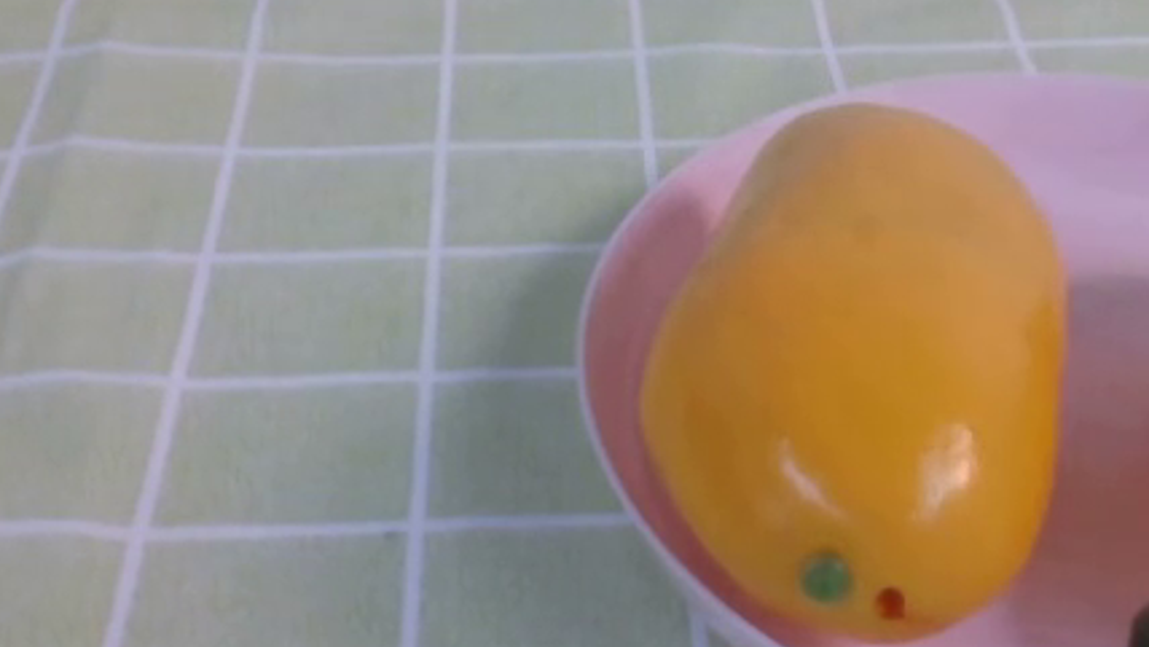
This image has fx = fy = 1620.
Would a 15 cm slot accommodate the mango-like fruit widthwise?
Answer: yes
